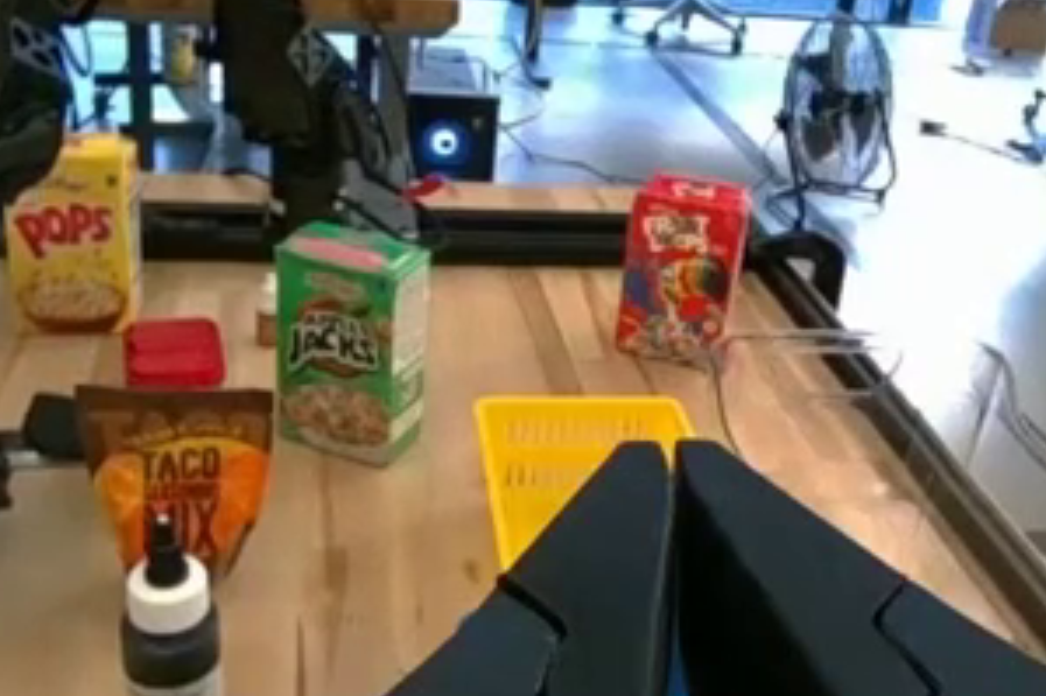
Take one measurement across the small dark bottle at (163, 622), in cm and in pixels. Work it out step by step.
True span ≈ 3.0 cm
Endpoints: (124, 625), (215, 619)
Apparent span = √((215 - 124)² + (625 - 619)²) = 91 px
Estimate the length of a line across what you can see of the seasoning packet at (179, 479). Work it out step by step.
True span ≈ 7.1 cm
Endpoints: (92, 476), (263, 483)
Apparent span = √((263 - 92)² + (483 - 476)²) = 171 px
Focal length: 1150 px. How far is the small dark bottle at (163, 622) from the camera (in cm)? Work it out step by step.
Depth = focal length × true span / apparent span = 1150 × 3.0 / 91 = 37.9 cm
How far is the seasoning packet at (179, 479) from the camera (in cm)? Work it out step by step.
Depth = focal length × true span / apparent span = 1150 × 7.1 / 171 = 47.7 cm
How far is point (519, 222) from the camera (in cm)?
93.7
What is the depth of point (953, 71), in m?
4.76
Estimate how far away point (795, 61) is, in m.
3.44
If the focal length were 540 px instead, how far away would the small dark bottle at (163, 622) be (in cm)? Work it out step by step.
Depth = focal length × true span / apparent span = 540 × 3.0 / 91 = 17.8 cm
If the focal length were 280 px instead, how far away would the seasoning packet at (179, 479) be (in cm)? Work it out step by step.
Depth = focal length × true span / apparent span = 280 × 7.1 / 171 = 11.6 cm
